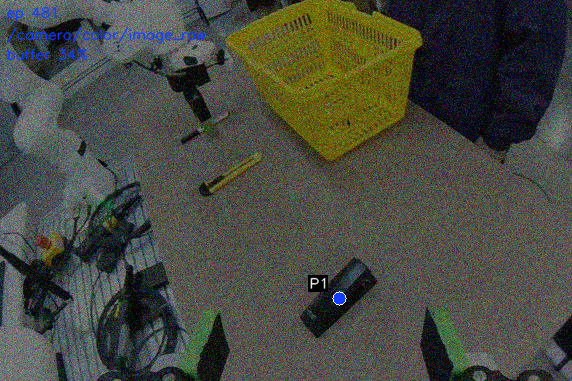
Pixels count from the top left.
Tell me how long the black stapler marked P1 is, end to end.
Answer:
Roughly 11.3 centimeters.
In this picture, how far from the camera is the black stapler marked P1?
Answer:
Somewhere near 46.9 centimeters.
